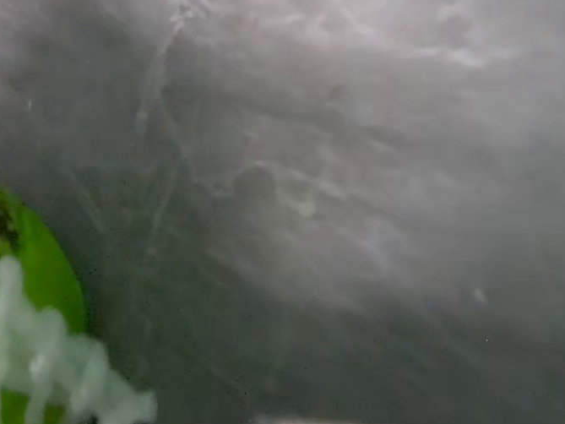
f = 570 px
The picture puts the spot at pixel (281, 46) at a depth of 10 centimeters.
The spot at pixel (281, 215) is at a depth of 10 centimeters.
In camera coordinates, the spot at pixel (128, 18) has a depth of 11 centimeters.
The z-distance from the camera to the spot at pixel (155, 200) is 11 centimeters.
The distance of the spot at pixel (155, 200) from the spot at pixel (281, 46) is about 4 centimeters.
